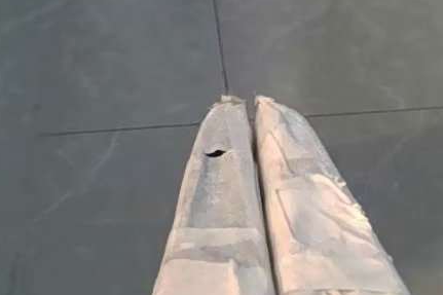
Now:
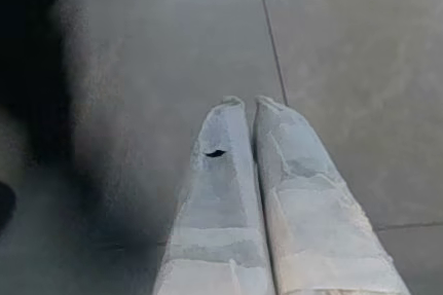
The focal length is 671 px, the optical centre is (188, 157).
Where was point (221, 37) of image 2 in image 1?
out of view
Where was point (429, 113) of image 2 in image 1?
[342, 31]
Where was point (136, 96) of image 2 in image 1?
[86, 21]
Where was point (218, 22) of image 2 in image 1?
out of view
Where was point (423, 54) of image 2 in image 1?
out of view
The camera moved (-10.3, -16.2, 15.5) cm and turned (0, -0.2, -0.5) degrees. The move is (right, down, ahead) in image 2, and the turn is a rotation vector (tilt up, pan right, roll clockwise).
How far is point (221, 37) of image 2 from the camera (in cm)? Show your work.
In image 1: out of view, so can't triangulate
Depth by eye ≈ 126.6 cm
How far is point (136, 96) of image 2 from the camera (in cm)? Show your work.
In image 1: (86, 21)
Lens distortion: small
With the camera's turn undone = (86, 21) rotated by (0, 0.2, 0.5) degrees = (90, 20)
Shift in y = 20 - 96 = -76 px
Pixels from centre = 20 - 157 = -137 px
Depth = (focal length × move down - pixels from centre × move ahead) / shift = (671 × (-16.2) - (-137) × 15.5) / (-76) = (-10870.2 - (-2123.5)) / (-76) = -8746.7 / (-76) = 115.1 cm
